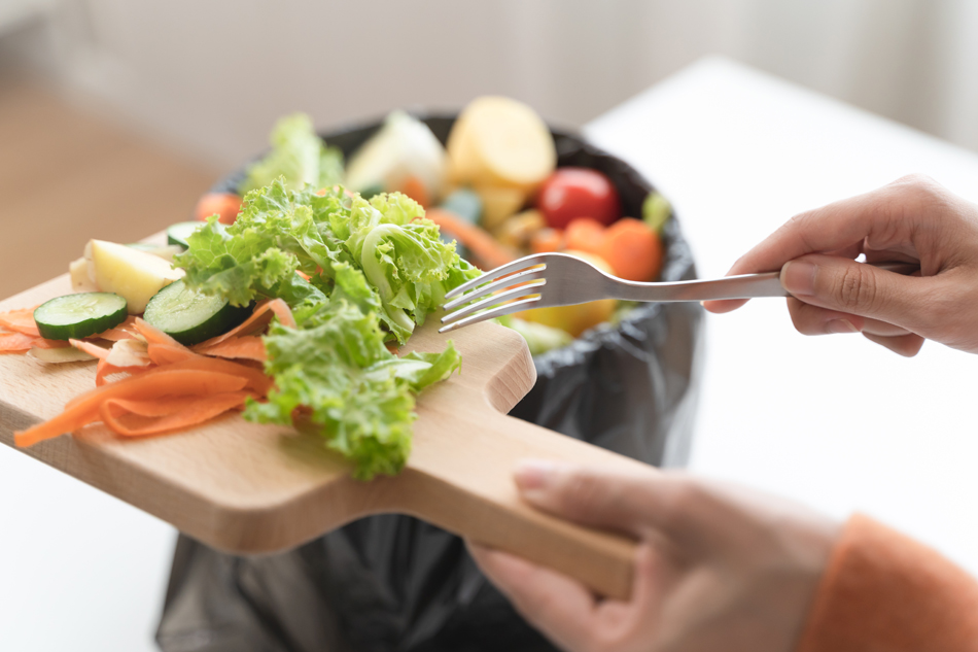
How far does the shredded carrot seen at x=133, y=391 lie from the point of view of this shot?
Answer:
The camera is 47 centimeters from the shredded carrot seen at x=133, y=391.
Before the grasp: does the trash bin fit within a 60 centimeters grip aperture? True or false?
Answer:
true
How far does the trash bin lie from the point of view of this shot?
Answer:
It's about 66 centimeters away.
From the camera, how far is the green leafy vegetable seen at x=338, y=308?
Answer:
It's roughly 47 centimeters from the lens.
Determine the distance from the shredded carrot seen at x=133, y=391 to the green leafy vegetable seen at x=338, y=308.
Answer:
About 8 centimeters.
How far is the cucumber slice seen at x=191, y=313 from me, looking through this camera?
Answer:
Roughly 49 centimeters.
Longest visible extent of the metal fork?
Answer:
It comes to about 19 centimeters.
